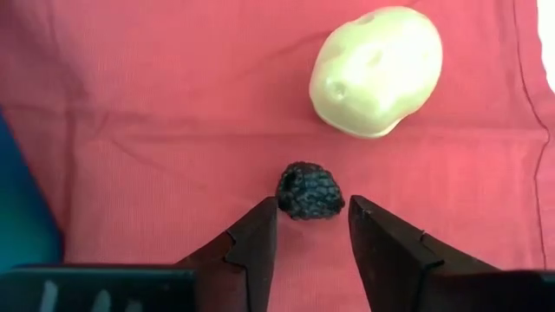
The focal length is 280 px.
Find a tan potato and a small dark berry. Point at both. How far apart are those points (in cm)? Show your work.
Tan potato: pixel (377, 70), depth ~ 9.6 cm
Small dark berry: pixel (310, 191), depth ~ 10.4 cm
Difference in the image plane ~ 4.8 cm
Depth difference = 10.4 - 9.6 = 0.8 cm
Distance = sqrt(difference in the image plane**2 + depth difference**2) = sqrt(4.8**2 + 0.8**2) = 4.9 cm
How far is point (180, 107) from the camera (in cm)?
11.9
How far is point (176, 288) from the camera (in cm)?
3.5
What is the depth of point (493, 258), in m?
0.130
